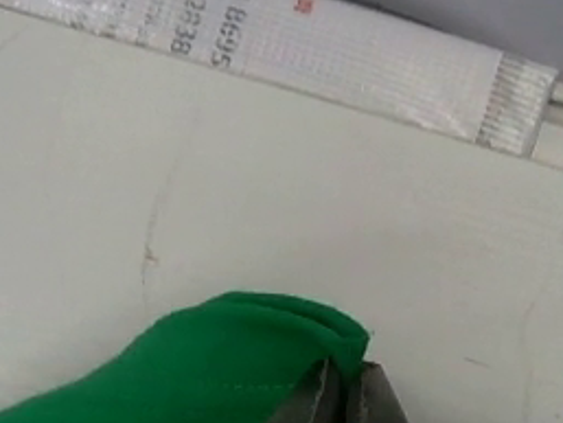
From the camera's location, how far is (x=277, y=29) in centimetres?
30.4

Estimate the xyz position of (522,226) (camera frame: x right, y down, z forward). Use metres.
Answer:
(0.073, 0.005, 0.254)

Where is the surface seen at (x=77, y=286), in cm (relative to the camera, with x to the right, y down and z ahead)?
(-6.2, 2.3, 27.2)

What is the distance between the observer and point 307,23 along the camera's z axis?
303 millimetres

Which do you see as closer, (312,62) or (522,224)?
(522,224)

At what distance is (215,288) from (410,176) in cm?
6.9

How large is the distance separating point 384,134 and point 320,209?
0.103 ft

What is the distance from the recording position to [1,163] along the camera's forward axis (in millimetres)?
291

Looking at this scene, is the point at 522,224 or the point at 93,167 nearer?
the point at 522,224

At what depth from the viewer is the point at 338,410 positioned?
0.120 m

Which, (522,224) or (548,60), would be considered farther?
(548,60)

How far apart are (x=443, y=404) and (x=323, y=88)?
0.115 metres

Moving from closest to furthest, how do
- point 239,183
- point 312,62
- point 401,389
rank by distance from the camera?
point 401,389 < point 239,183 < point 312,62

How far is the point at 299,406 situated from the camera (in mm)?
120

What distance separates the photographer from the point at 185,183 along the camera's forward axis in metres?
0.278

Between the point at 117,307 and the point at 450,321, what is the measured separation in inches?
3.98

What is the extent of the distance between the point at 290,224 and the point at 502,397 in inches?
3.27

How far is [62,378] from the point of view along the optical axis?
0.860ft

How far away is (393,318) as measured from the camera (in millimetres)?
251

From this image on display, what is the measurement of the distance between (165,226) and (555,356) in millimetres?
125

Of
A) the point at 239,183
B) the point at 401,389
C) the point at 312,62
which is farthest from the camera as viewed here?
the point at 312,62

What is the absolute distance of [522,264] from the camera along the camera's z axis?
250 mm

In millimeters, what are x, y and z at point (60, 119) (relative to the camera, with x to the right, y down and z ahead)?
(-71, -29, 294)
